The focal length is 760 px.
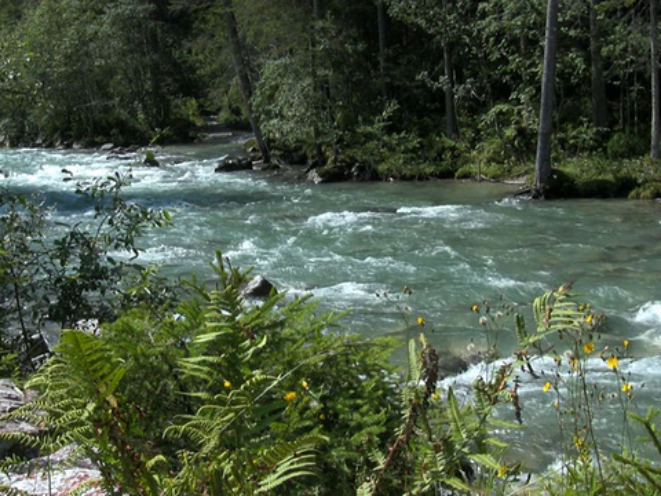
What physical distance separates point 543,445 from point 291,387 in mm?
4915

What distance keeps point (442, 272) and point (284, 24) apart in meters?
14.8

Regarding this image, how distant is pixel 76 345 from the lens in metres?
2.13

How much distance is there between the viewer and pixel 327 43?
25005mm

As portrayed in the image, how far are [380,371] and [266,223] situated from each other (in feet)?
49.5

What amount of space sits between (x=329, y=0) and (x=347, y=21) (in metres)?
1.49

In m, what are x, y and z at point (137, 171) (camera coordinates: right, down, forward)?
(-7.08, -2.80, 27.80)

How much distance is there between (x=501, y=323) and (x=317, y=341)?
7.87m

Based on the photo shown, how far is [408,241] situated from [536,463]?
919 cm

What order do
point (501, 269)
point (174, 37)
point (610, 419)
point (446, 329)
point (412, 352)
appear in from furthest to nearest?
point (174, 37)
point (501, 269)
point (446, 329)
point (610, 419)
point (412, 352)

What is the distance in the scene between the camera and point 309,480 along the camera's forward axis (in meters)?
2.56

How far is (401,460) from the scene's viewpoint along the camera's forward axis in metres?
2.59

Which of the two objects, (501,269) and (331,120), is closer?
(501,269)

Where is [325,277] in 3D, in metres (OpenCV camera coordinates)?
(-0.08, 0.51, 13.24)

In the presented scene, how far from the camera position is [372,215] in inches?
722

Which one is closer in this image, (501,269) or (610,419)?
(610,419)

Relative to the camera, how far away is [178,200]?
2162 cm

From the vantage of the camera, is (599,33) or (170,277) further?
(599,33)

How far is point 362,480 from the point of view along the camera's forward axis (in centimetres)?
252

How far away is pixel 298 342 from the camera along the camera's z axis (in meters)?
2.91

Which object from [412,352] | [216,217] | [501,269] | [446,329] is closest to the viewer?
[412,352]

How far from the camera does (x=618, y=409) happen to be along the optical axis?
760 centimetres

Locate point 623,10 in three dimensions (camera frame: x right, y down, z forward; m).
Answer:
(8.67, -7.04, 22.90)
